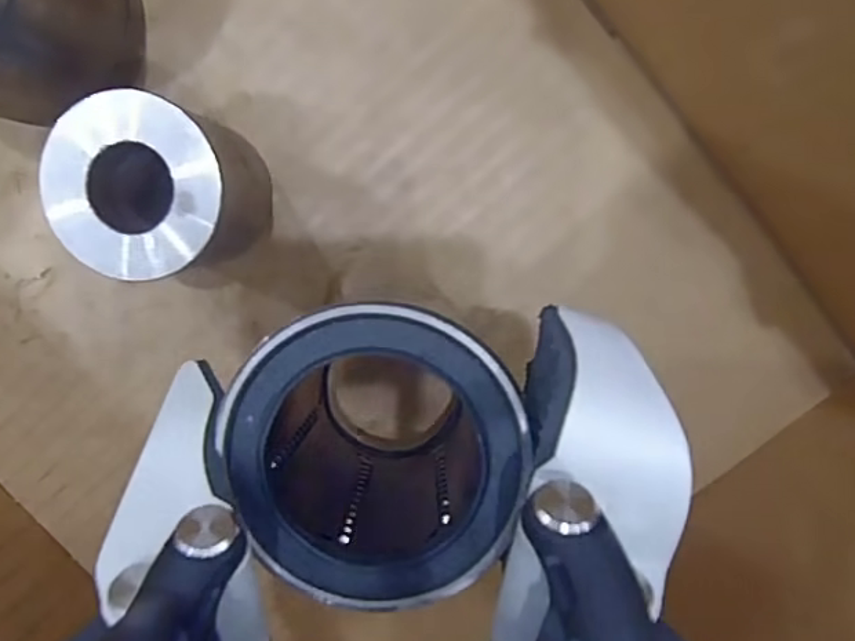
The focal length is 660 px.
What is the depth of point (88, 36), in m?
0.14
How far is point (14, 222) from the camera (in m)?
0.18
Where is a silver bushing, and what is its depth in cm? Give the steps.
Location: (130, 184)
Edge pixels: (129, 89), (176, 272)
Size in the image = sqrt((176 - 129)^2 + (272 - 89)^2) = 189 px
True size: about 3.6 cm
Depth = focal length * true size / size in the image = 660 * 3.6 / 189 = 12.6 cm
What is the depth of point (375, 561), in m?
0.10
